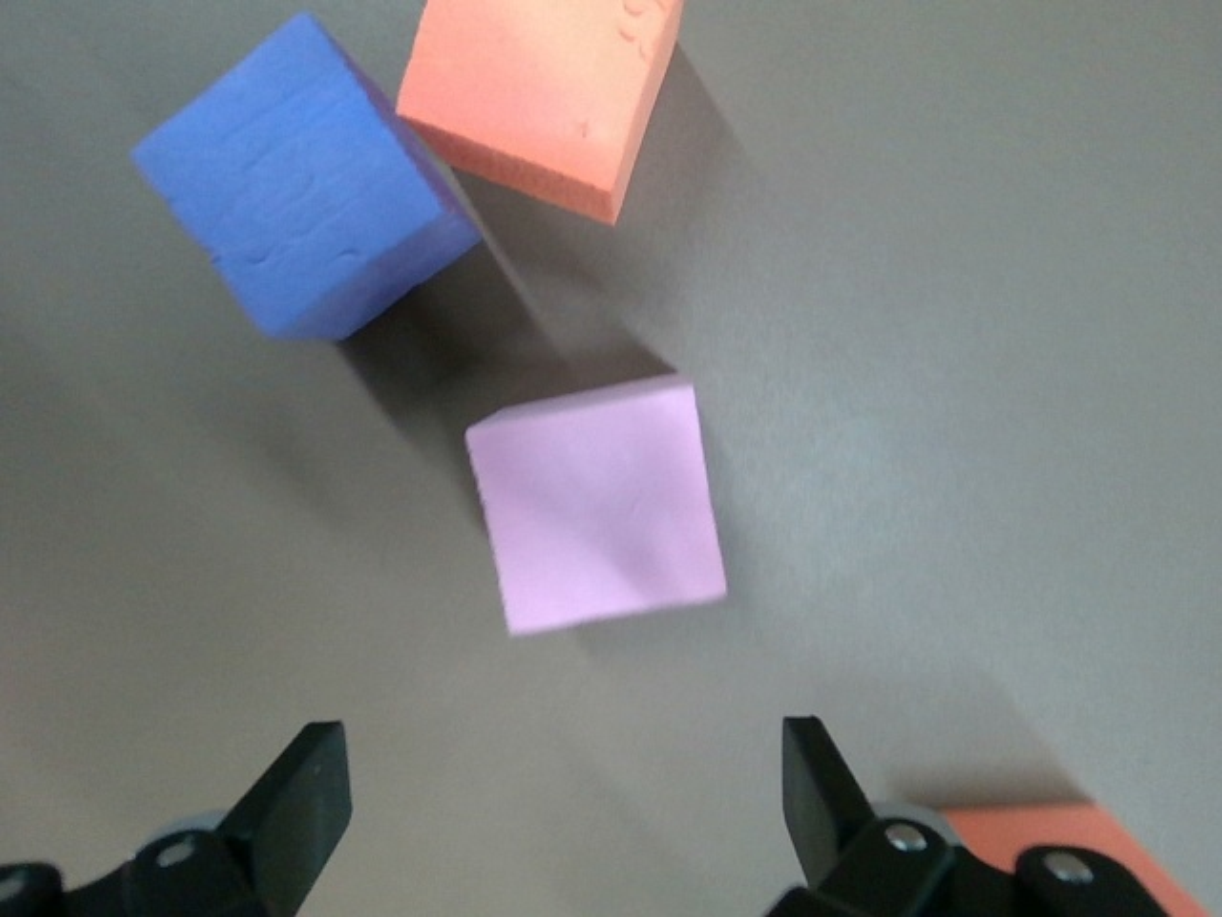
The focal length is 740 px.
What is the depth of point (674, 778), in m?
0.280
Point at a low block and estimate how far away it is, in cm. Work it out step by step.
Position in the image: (592, 478)
Opposite edges: (487, 524), (707, 485)
Size in the image = √((707 - 487)² + (524 - 485)²) = 223 px
True size ≈ 6.1 cm
Depth = focal length · true size / size in the image = 740 · 6.1 / 223 = 20.2 cm
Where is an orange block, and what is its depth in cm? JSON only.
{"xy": [531, 94], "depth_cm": 18.5}
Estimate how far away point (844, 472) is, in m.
0.260
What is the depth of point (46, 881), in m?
0.097
